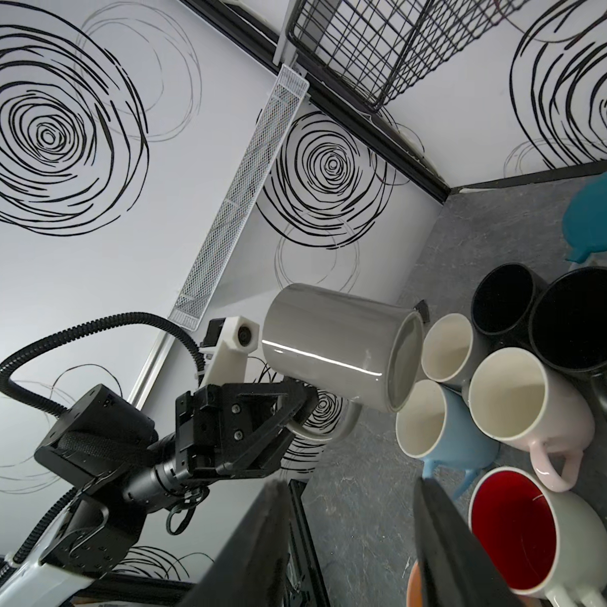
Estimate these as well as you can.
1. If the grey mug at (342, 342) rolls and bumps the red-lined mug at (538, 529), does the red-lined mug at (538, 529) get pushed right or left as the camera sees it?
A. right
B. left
A
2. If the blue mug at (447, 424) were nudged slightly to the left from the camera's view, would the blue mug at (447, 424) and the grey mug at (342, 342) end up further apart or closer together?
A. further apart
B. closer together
B
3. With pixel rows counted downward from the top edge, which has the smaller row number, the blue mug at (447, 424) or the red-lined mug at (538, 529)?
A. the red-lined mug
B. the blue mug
B
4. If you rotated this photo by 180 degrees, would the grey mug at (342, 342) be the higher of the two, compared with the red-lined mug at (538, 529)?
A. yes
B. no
B
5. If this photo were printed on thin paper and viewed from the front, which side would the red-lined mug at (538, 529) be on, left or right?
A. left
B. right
B
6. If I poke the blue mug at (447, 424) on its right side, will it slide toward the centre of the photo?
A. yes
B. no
A
